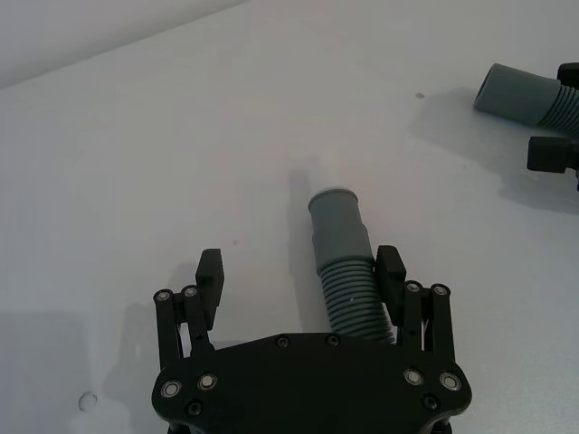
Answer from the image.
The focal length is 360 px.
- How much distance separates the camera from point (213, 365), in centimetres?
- 10.2 cm.
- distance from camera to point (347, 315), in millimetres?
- 149 mm.
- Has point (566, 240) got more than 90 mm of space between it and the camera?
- Yes.
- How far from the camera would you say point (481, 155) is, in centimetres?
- 20.3 cm.
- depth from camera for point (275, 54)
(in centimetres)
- 24.3 cm.
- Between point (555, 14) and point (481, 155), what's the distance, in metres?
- 0.210 m.
